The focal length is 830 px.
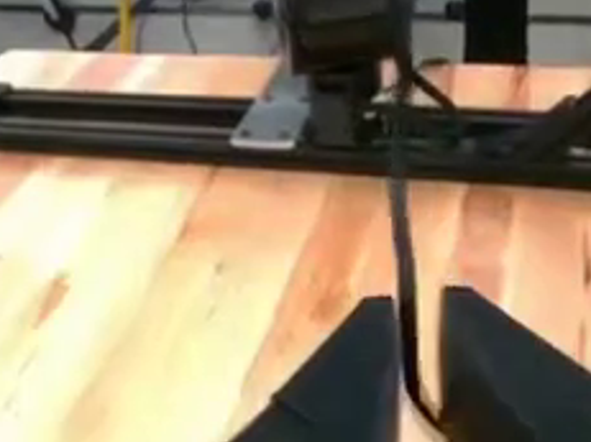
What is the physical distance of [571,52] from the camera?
2.23 m

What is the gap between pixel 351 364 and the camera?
0.270 feet

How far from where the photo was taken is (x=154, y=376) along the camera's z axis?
0.47 meters

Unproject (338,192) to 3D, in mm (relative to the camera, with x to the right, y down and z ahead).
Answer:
(32, -21, 596)

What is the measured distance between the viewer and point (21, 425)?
45.8cm

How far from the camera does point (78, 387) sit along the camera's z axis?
1.559ft

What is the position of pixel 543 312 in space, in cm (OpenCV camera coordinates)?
(14.5, 5.4, 47.9)

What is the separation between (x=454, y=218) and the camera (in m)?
0.56

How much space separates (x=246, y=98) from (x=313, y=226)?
0.568 feet

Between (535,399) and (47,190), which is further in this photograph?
(47,190)

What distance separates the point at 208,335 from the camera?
49.7 cm

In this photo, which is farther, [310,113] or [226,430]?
[310,113]

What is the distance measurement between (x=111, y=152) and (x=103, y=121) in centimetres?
4.8

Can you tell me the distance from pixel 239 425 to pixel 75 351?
0.12 meters

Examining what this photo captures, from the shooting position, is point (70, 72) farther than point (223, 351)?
Yes

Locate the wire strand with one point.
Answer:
(413, 397)

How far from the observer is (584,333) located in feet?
1.52

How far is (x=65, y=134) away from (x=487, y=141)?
0.34m
